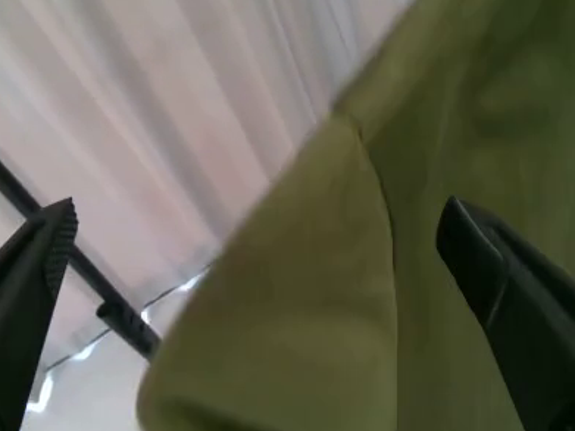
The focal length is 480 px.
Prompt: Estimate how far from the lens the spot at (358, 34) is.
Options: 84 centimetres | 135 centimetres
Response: 135 centimetres

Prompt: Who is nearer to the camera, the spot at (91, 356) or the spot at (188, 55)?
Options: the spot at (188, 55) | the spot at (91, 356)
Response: the spot at (188, 55)

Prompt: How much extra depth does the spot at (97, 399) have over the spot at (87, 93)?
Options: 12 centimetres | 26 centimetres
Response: 26 centimetres

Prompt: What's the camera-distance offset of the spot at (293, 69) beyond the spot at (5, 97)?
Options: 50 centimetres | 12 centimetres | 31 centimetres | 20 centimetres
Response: 31 centimetres

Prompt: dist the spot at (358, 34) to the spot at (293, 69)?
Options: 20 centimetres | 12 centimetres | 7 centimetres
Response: 20 centimetres

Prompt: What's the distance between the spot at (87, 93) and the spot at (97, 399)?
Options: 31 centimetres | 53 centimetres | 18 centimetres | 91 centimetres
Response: 91 centimetres

